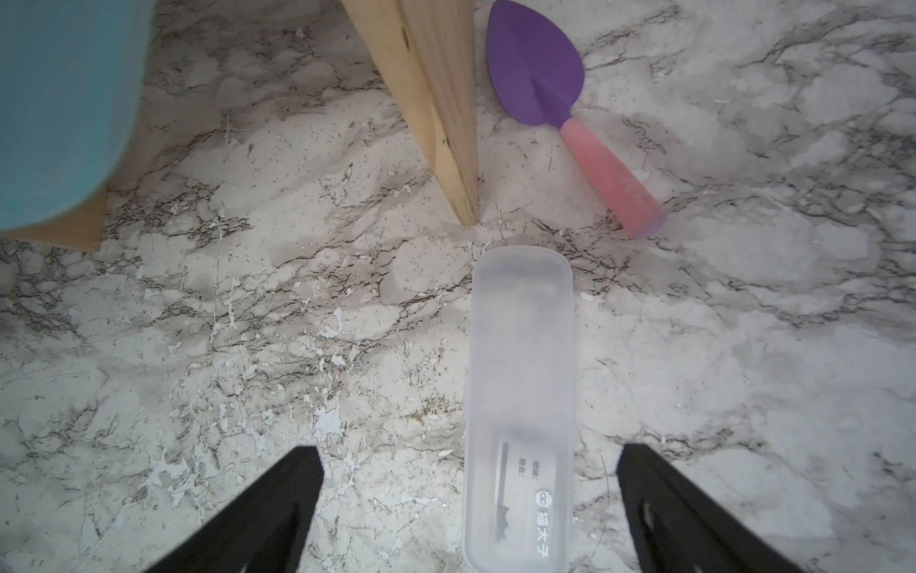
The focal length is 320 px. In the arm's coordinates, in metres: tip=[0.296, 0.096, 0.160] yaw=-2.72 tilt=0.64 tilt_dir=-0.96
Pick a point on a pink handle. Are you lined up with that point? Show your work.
Pink handle: at (618, 187)
Spot straight below the gripper: (489, 391)
Error right in the picture ≈ 0.092 m
Error up in the picture ≈ 0.132 m
Picture right, in the arm's axes = (cos(yaw), sin(yaw)) = (cos(-2.72), sin(-2.72)) = (-0.912, -0.409)
Picture up, in the arm's axes = (-sin(yaw), cos(yaw)) = (0.409, -0.912)
Move = error right · picture right + error up · picture up = 0.092 · (-0.912, -0.409) + 0.132 · (0.409, -0.912) = (-0.030, -0.158) m
Goal = tip + move = (0.296, 0.096) + (-0.030, -0.158) = (0.266, -0.062) m
Length of the move = √((-0.030)² + (-0.158)²) = 0.161 m
Lined up (within 0.02 m)? 0.161 ≥ 0.02, so no
